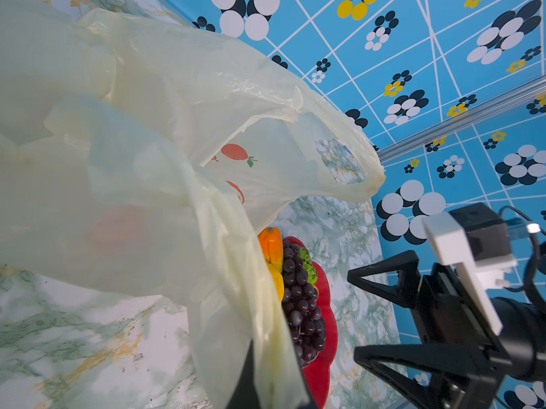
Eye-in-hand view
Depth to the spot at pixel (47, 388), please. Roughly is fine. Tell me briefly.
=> Measured from the camera, the spot at pixel (47, 388) is 0.21 m away.
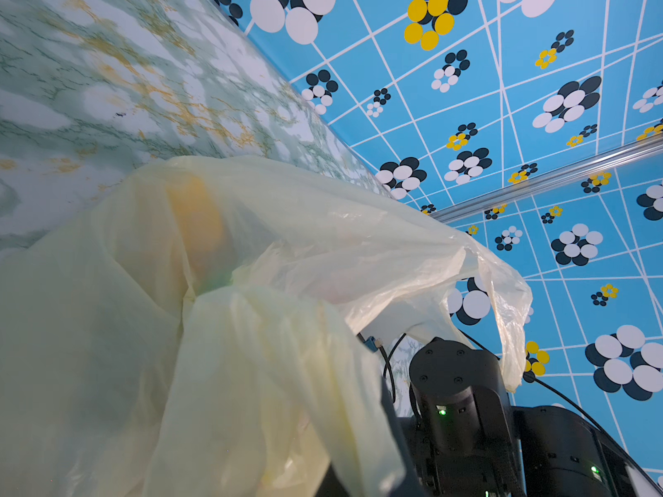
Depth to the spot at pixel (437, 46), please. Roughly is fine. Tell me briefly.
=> Measured from the camera, the spot at pixel (437, 46) is 0.48 m away.
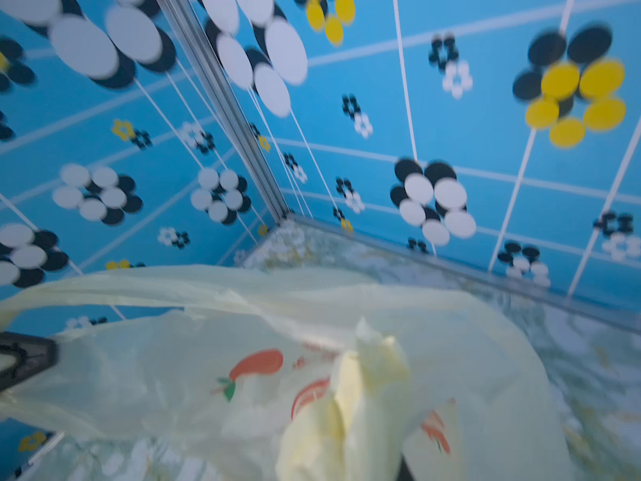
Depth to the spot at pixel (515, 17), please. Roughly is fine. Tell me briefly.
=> Measured from the camera, the spot at pixel (515, 17) is 0.24 m away.
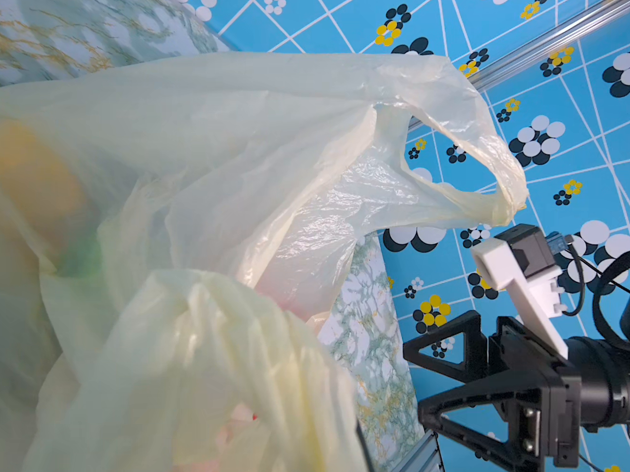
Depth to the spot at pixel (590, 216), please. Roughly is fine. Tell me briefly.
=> Measured from the camera, the spot at pixel (590, 216) is 0.63 m away.
